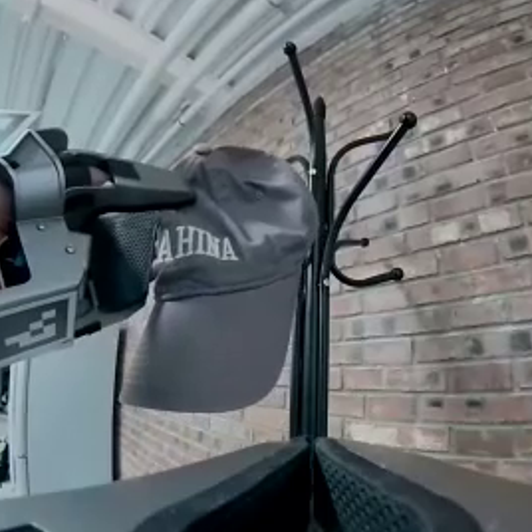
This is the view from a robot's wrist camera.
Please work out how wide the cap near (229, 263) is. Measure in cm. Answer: 10cm
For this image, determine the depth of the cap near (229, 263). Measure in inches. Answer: 8in
